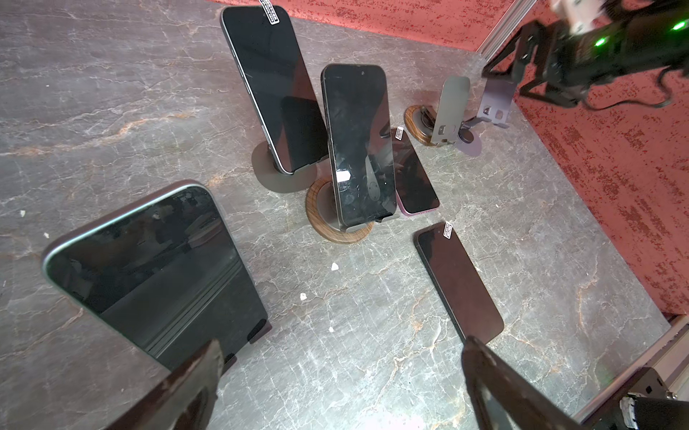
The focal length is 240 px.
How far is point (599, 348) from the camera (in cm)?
36.2
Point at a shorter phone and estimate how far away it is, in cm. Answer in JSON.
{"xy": [149, 266], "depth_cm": 12.6}
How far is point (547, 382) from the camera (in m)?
0.309
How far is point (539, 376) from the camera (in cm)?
31.0
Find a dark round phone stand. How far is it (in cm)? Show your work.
Location: (281, 182)
Endpoints: (251, 158), (310, 185)
Span in pixels = √((310 - 251)² + (185 - 158)²) = 65 px
Real span ≈ 8.1 cm
Distance from the camera = focal length × real span / span in pixels = 240 × 8.1 / 65 = 29.9 cm
